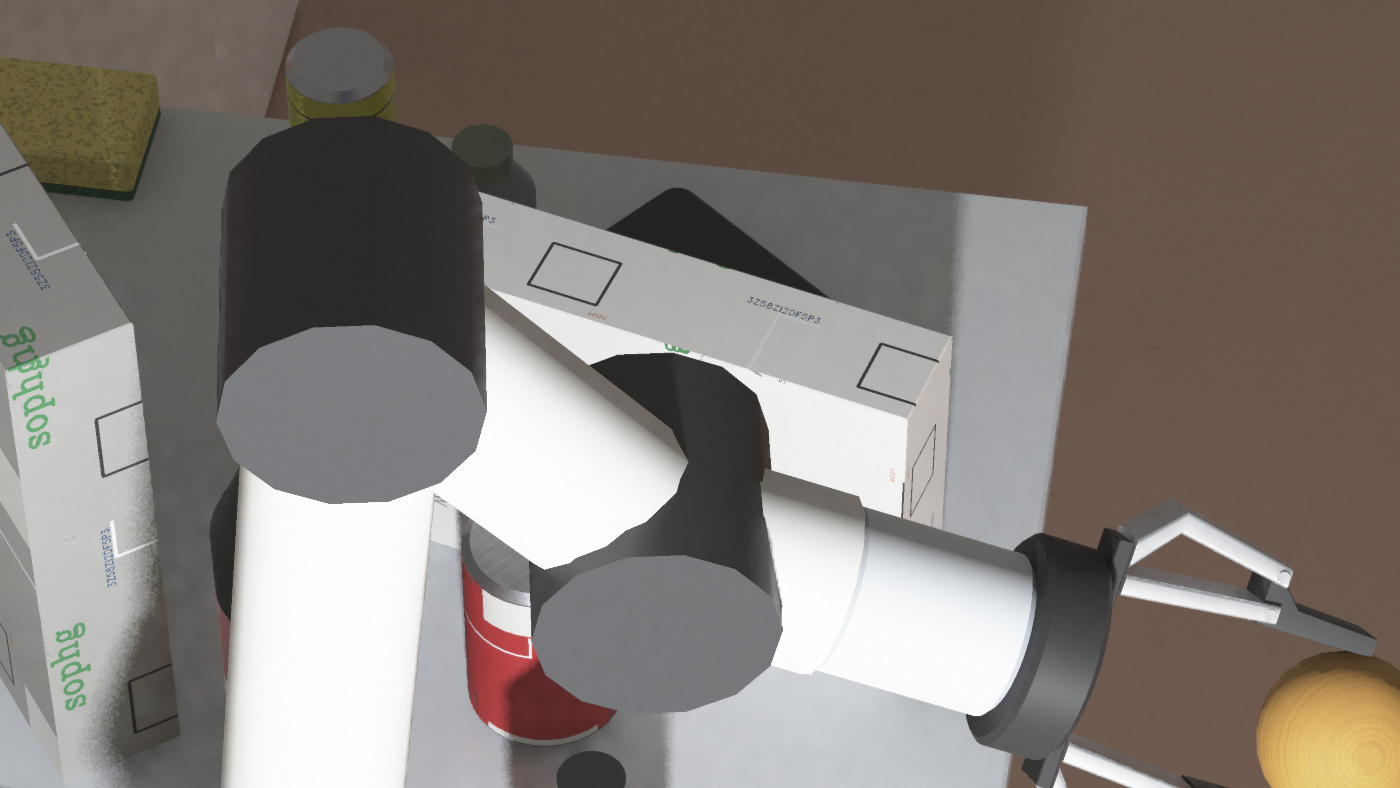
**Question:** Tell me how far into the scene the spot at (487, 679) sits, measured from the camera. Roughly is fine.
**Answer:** Around 2.4 m.

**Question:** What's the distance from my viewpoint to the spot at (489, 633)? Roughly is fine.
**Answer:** Around 2.4 m.

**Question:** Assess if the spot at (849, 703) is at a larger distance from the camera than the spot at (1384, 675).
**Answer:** Yep.

